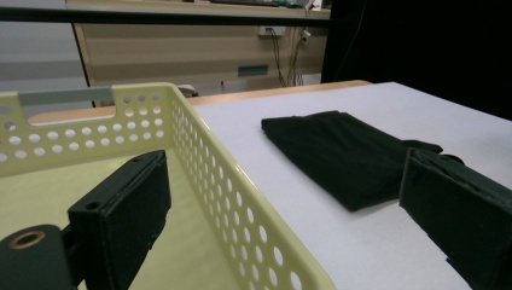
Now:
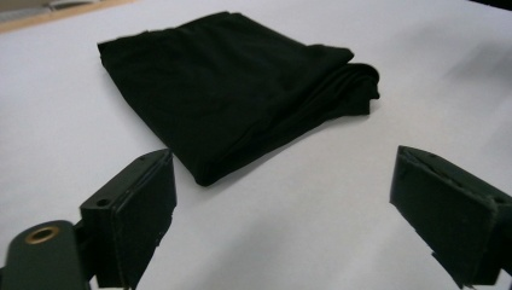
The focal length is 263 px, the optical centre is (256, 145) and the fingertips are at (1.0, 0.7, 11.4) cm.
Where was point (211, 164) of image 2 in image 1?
[360, 197]
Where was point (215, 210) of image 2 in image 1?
[361, 227]
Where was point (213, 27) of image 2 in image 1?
[337, 119]
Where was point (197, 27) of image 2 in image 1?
[326, 118]
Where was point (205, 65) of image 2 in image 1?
[338, 142]
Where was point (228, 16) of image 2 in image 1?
[340, 114]
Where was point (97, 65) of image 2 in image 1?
[258, 132]
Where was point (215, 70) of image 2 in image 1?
[345, 146]
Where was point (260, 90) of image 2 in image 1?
[380, 161]
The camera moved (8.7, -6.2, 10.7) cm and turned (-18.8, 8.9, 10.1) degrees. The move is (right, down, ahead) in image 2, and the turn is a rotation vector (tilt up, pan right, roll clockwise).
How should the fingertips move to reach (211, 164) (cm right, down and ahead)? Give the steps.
In image 1: (360, 197)
Lens distortion: small
Corrected for the turn = (360, 197) rotated by (18.8, -8.9, -10.1) degrees = (315, 95)
Disparity in x = 315 - 211 = 104 px
Pixels from centre = 315 - 256 = 59 px
Depth = (focal length * move right - pixels from centre * move ahead) / disparity = (263 * 8.7 - 59 * 10.7) / 104 = (2288.1 - 631.3) / 104 = 1656.8 / 104 = 15.9 cm
Right of the camera = (x - centre x) * depth / focal length = (211 - 256) * 15.9 / 263 = -2.7 cm
Down from the camera = (y - centre y) * depth / focal length = (164 - 145) * 15.9 / 263 = 1.1 cm
From the fingertips = (right, down, depth) - fingertips = (-2.7, 1.1, 15.9) - (1.0, 0.7, 11.4) = (-3.7, 0.4, 4.5) cm
Would the fingertips close on that exact spot? no
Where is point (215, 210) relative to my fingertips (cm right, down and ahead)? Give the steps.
In image 1: (361, 227)
Lens distortion: small
Corrected for the turn = (361, 227) rotated by (18.8, -8.9, -10.1) degrees = (317, 122)
Disparity in x = 317 - 215 = 102 px
Pixels from centre = 317 - 256 = 61 px
Depth = (focal length * move right - pixels from centre * move ahead) / disparity = (263 * 8.7 - 61 * 10.7) / 102 = (2288.1 - 652.7) / 102 = 1635.4 / 102 = 16.0 cm
Right of the camera = (x - centre x) * depth / focal length = (215 - 256) * 16.0 / 263 = -2.5 cm
Down from the camera = (y - centre y) * depth / focal length = (210 - 145) * 16.0 / 263 = 4.0 cm
From the fingertips = (right, down, depth) - fingertips = (-2.5, 4.0, 16.0) - (1.0, 0.7, 11.4) = (-3.5, 3.3, 4.6) cm
Would the fingertips close on that exact spot? no
